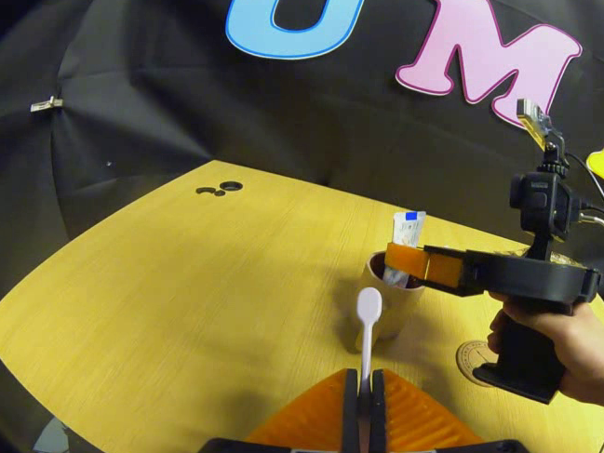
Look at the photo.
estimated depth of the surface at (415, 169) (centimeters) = 62.2
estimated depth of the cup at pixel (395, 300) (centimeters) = 29.9
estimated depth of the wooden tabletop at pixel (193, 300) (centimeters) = 36.9
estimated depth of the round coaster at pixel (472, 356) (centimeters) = 31.9
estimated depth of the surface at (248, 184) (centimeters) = 70.0
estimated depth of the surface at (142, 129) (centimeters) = 65.6
